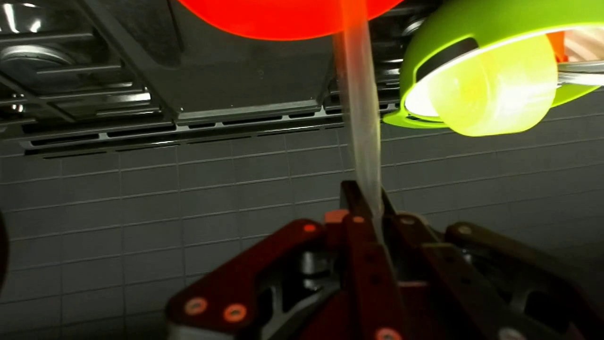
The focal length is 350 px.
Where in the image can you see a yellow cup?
(509, 90)

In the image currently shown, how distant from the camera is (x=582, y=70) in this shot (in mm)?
296

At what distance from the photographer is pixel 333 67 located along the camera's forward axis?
0.436 m

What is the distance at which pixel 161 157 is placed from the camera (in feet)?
2.000

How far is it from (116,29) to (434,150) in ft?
1.777

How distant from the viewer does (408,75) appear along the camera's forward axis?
0.318 m

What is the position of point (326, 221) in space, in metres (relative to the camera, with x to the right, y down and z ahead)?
(0.009, 0.020, 0.134)

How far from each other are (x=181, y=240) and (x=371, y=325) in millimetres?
564

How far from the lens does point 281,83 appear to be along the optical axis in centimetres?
46.3

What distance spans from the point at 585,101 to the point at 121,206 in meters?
0.895

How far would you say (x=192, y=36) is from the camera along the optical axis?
1.086ft

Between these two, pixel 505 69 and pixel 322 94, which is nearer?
pixel 505 69

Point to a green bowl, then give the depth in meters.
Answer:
(490, 19), 0.252 meters

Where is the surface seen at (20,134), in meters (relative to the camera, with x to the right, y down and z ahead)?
(-0.415, -0.052, 0.509)

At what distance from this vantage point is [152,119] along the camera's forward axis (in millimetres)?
527

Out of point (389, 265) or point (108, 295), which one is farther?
point (108, 295)

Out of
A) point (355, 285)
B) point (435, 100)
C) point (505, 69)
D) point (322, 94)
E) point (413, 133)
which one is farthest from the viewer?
point (413, 133)

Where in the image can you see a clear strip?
(366, 117)

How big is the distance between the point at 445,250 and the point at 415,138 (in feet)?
1.898

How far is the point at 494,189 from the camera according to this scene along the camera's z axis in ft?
2.105
